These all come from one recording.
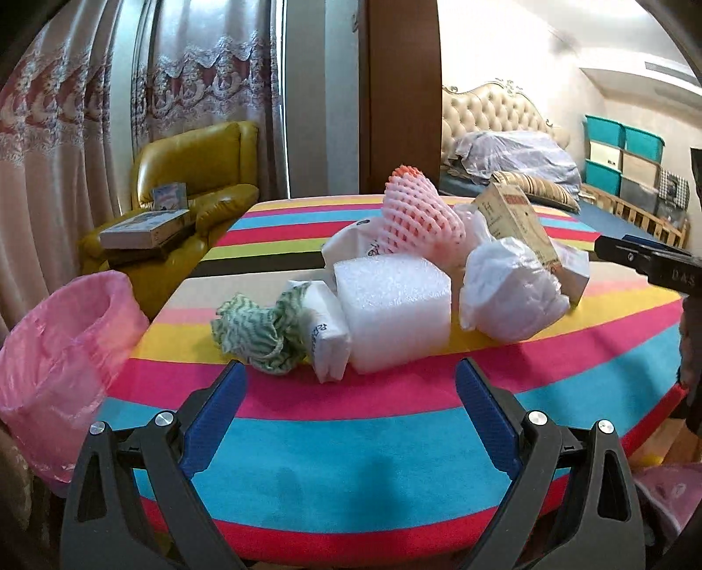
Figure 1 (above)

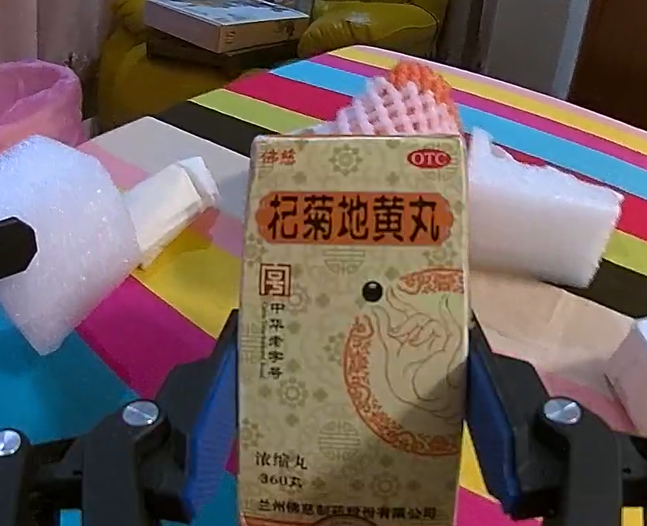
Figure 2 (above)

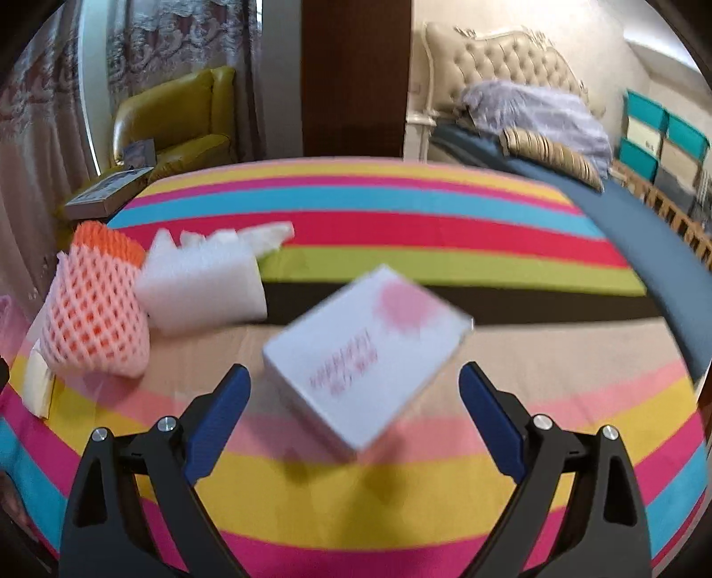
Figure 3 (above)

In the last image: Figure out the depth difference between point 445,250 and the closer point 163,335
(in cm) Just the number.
6.8
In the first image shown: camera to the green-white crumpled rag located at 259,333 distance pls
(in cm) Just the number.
14.7
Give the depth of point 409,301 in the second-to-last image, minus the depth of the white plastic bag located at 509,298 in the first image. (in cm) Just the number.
-4.9
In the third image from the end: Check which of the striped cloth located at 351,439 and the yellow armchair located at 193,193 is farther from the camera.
yellow armchair
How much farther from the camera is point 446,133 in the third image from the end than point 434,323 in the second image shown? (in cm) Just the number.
165.6
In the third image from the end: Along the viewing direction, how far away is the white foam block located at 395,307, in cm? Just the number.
14.6
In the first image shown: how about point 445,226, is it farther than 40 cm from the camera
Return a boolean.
false
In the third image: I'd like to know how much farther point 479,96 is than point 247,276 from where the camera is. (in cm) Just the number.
99.5
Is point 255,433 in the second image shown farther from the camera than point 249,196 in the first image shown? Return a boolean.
false
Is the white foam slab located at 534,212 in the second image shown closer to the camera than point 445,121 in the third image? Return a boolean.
true
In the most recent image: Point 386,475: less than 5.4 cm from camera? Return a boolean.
false
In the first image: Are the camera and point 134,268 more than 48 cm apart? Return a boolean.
true
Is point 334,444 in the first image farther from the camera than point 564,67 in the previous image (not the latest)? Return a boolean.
false
